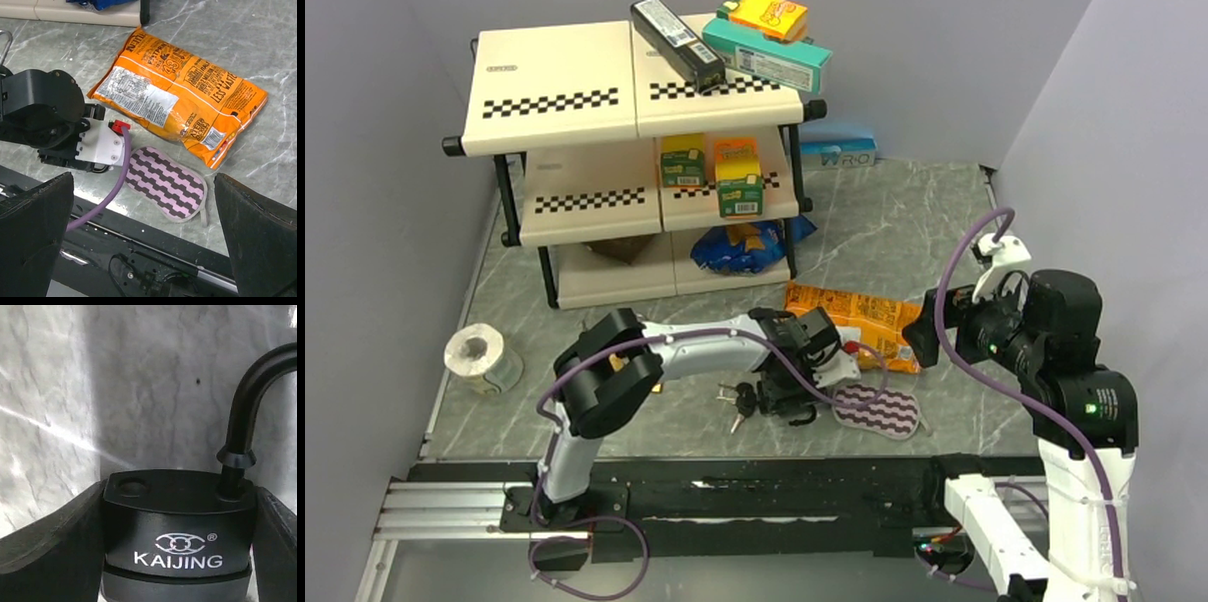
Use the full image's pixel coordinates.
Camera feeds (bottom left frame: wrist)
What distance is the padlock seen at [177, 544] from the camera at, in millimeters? 121
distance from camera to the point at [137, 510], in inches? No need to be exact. 5
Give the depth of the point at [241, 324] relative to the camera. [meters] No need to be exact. 0.11
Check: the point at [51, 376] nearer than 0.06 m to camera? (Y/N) N.
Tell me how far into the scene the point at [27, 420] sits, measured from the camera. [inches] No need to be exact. 6
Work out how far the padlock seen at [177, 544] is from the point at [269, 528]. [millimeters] 30
